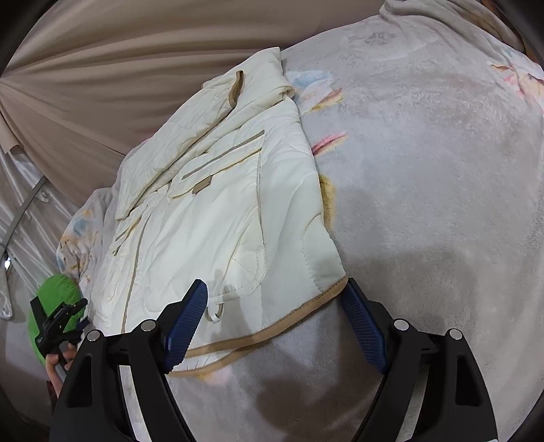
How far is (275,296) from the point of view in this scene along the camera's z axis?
4.69 inches

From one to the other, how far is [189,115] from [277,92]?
0.178m

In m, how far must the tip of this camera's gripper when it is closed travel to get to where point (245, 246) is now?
0.037

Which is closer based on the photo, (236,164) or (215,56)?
(236,164)

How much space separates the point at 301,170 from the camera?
0.493ft

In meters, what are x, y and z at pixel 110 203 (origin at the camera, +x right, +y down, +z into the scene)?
(-0.593, -0.088, 0.591)

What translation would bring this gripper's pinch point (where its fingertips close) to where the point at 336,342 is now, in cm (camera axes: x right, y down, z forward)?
(3.3, 2.8, -2.9)

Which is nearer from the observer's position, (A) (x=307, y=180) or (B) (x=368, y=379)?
(B) (x=368, y=379)

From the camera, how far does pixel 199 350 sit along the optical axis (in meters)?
0.134

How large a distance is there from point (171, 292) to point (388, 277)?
6.75 inches

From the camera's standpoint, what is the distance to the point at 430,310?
80 mm

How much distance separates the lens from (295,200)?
0.137 metres

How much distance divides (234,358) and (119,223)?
1.649ft

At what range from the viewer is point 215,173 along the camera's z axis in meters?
0.234

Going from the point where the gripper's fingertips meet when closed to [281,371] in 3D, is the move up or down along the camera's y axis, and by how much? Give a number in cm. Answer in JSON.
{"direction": "down", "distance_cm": 5.2}

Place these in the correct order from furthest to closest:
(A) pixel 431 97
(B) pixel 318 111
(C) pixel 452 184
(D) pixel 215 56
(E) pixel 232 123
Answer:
1. (D) pixel 215 56
2. (E) pixel 232 123
3. (B) pixel 318 111
4. (A) pixel 431 97
5. (C) pixel 452 184

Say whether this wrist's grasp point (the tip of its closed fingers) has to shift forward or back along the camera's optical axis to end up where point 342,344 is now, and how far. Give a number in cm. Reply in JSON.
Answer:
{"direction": "back", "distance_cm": 3.1}

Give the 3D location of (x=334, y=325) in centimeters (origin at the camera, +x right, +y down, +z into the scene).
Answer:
(3.4, 5.5, 10.6)

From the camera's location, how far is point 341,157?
17.2 cm

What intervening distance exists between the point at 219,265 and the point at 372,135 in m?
0.173

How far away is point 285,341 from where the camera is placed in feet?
0.383

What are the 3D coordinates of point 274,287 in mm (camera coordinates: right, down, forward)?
(0, 36, 121)

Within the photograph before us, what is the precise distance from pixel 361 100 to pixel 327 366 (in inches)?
10.00

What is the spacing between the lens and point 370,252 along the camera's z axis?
0.117 metres

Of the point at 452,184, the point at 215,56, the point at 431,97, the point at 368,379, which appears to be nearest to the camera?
the point at 368,379

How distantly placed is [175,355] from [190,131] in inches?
13.31

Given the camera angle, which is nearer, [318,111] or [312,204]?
[312,204]
